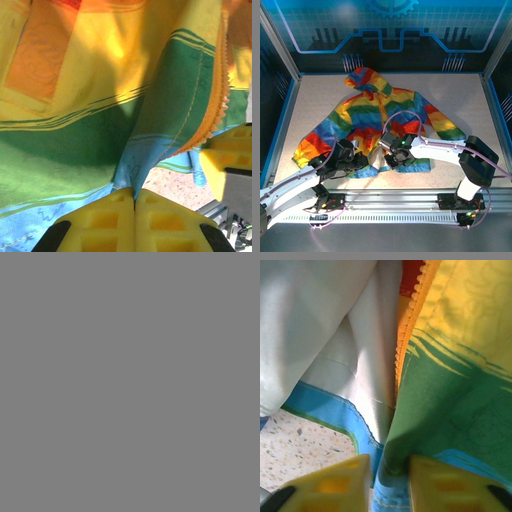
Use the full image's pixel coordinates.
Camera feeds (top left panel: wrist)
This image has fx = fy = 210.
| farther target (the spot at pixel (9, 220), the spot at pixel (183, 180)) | the spot at pixel (183, 180) |
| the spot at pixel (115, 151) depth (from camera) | 0.15 metres |
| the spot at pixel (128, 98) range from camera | 0.15 metres |
